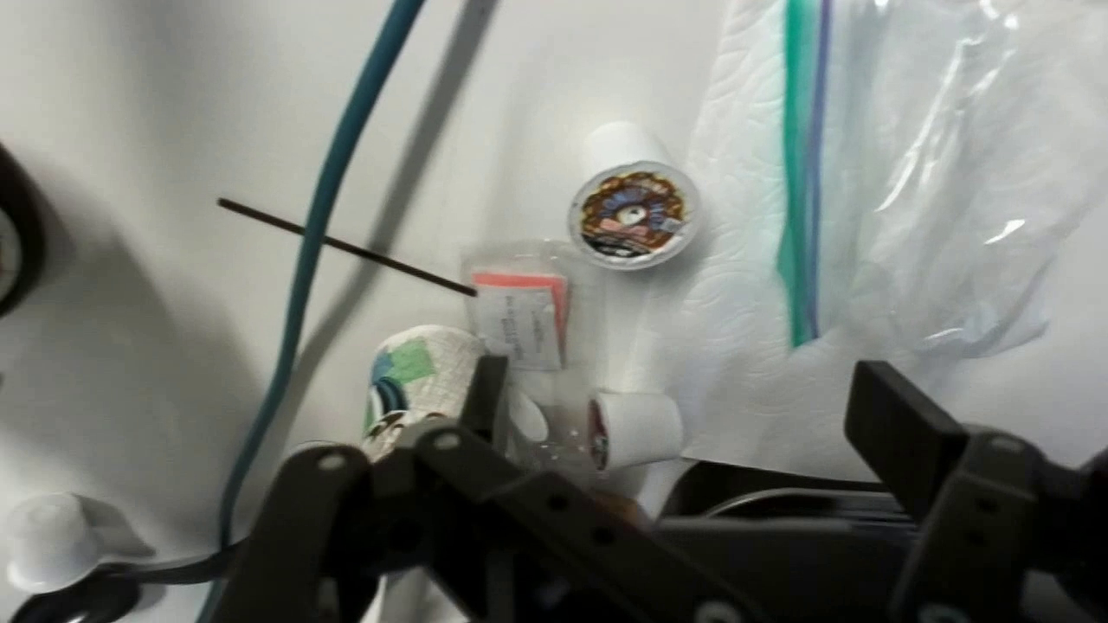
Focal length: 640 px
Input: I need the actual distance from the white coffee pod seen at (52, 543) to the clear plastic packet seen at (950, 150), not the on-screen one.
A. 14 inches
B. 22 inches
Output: B
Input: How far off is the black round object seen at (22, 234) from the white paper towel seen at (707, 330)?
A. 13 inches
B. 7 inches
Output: A
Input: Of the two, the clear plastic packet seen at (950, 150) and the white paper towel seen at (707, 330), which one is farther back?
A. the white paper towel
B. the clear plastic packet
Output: A
